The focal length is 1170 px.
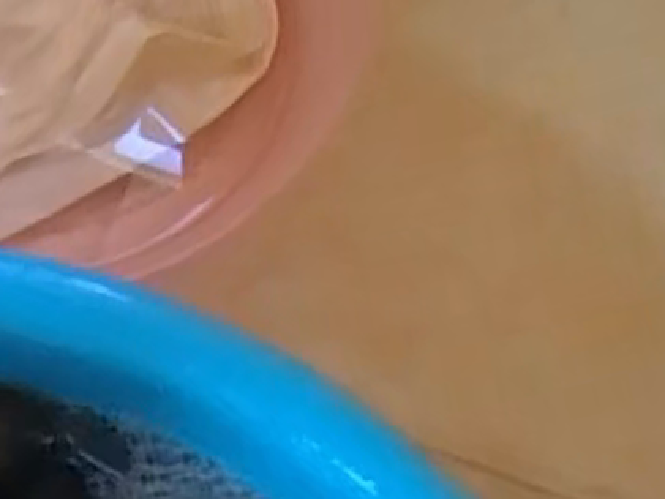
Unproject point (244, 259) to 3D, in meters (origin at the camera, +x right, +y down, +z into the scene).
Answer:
(-0.041, 0.005, 0.541)

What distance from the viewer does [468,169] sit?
1.866ft

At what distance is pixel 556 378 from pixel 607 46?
16.3cm

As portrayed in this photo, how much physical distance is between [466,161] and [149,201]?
15.4 centimetres

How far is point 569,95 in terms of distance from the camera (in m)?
0.58

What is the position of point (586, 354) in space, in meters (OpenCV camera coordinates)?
(0.115, 0.047, 0.561)

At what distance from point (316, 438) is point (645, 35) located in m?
0.30

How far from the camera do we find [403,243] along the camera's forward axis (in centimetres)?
56.1

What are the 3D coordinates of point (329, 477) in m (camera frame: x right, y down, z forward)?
(-0.002, 0.073, 0.392)

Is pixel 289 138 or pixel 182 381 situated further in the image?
pixel 289 138

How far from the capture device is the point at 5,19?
1.687 feet

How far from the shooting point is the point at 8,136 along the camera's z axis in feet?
1.66

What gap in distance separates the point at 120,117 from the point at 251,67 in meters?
0.07

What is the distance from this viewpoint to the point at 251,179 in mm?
541

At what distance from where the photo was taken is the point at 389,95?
56.4cm

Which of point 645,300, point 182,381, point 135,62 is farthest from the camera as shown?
point 645,300

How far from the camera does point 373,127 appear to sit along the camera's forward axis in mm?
560

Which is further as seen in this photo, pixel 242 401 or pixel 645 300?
pixel 645 300

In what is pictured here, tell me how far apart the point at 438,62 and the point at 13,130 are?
208mm

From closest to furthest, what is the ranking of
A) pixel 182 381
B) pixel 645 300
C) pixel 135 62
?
1. pixel 182 381
2. pixel 135 62
3. pixel 645 300

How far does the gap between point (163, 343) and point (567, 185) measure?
0.882 ft

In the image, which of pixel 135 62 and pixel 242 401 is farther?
pixel 135 62

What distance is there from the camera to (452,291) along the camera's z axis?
564 millimetres
